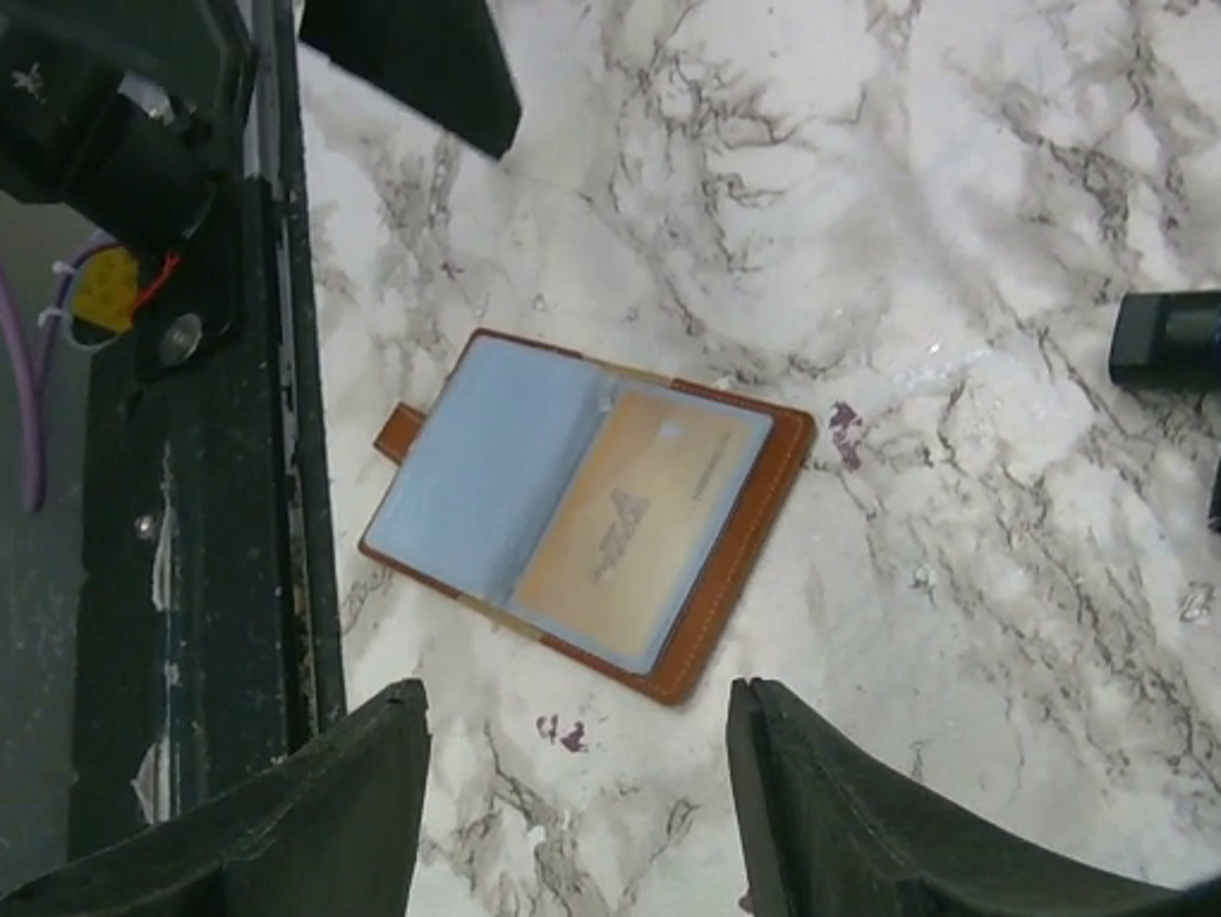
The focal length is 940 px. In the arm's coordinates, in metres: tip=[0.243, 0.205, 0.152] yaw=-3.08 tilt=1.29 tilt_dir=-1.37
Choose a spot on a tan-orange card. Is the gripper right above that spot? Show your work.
Tan-orange card: at (623, 532)
Going straight down, the gripper lands at: (813, 816)
Error right in the image: about -0.053 m
Error up in the image: about 0.095 m
Image right, in the arm's axes = (cos(yaw), sin(yaw)) = (cos(-3.08), sin(-3.08)) = (-0.998, -0.062)
Image up, in the arm's axes = (-sin(yaw), cos(yaw)) = (0.062, -0.998)
Move = error right * image right + error up * image up = -0.053 * (-0.998, -0.062) + 0.095 * (0.062, -0.998) = (0.059, -0.092) m
New position = tip + move = (0.243, 0.205) + (0.059, -0.092) = (0.302, 0.113) m
Distance to move = sqrt(0.059^2 + (-0.092)^2) = 0.109 m
Lined up (within 0.02 m)? 0.109 >= 0.02, so no
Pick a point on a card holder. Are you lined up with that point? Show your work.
Card holder: at (736, 573)
Going straight down, the gripper lands at: (813, 816)
Error right in the image: about -0.016 m
Error up in the image: about 0.075 m
Image right, in the arm's axes = (cos(yaw), sin(yaw)) = (cos(-3.08), sin(-3.08)) = (-0.998, -0.062)
Image up, in the arm's axes = (-sin(yaw), cos(yaw)) = (0.062, -0.998)
Move = error right * image right + error up * image up = -0.016 * (-0.998, -0.062) + 0.075 * (0.062, -0.998) = (0.021, -0.074) m
New position = tip + move = (0.243, 0.205) + (0.021, -0.074) = (0.264, 0.131) m
Distance to move = sqrt(0.021^2 + (-0.074)^2) = 0.077 m
Lined up (within 0.02 m)? 0.077 >= 0.02, so no
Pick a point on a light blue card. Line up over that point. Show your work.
Light blue card: at (468, 465)
Going straight down, the gripper lands at: (813, 816)
Error right in the image: about -0.115 m
Error up in the image: about 0.133 m
Image right, in the arm's axes = (cos(yaw), sin(yaw)) = (cos(-3.08), sin(-3.08)) = (-0.998, -0.062)
Image up, in the arm's axes = (-sin(yaw), cos(yaw)) = (0.062, -0.998)
Move = error right * image right + error up * image up = -0.115 * (-0.998, -0.062) + 0.133 * (0.062, -0.998) = (0.123, -0.126) m
New position = tip + move = (0.243, 0.205) + (0.123, -0.126) = (0.366, 0.079) m
Distance to move = sqrt(0.123^2 + (-0.126)^2) = 0.176 m
Lined up before moving (within 0.02 m)? 0.176 >= 0.02, so no
